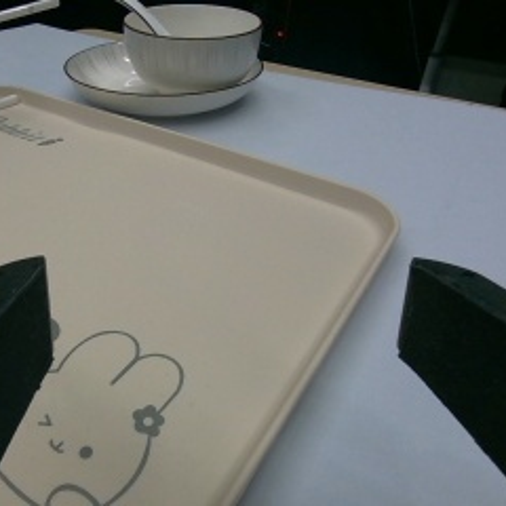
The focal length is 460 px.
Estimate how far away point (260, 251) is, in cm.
24.4
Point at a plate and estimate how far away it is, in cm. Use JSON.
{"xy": [152, 102], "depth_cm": 36.1}
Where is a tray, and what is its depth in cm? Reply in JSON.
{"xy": [213, 251], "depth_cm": 24.4}
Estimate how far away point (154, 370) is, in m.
0.183
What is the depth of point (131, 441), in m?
0.158
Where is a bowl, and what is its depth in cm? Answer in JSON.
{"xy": [201, 57], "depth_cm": 35.2}
